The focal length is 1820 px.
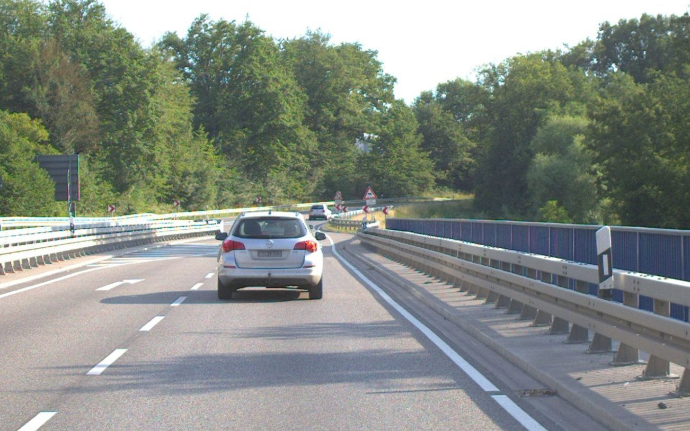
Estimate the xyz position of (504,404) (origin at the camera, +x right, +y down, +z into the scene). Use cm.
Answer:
(121, 142, 1378)

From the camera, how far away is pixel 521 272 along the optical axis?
23.3 metres

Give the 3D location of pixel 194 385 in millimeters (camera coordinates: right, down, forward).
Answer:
(-1242, 1395, 14929)

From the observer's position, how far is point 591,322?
62.0 ft

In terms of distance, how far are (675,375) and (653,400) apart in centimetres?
162

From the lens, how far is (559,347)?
58.1ft

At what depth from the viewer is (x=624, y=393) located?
1366 centimetres

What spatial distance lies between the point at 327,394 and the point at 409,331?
6576mm

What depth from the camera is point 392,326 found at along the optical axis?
21.5 m

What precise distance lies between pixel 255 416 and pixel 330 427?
0.83m

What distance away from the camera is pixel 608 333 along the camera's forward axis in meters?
17.6

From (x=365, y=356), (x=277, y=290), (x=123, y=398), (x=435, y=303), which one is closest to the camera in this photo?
(x=123, y=398)

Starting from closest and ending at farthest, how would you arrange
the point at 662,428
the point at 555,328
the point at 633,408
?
the point at 662,428 < the point at 633,408 < the point at 555,328

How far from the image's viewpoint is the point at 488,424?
12.5 m

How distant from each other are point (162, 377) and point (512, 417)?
377 centimetres

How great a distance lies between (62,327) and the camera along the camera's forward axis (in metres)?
21.0

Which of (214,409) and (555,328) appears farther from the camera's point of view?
(555,328)

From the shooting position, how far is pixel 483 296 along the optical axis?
26.0 meters

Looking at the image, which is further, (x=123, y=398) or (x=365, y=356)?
(x=365, y=356)

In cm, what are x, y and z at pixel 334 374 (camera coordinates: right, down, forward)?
(-9, 140, 1605)

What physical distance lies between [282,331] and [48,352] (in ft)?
11.8

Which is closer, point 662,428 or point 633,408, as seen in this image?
point 662,428

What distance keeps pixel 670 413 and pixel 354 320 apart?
1029 cm
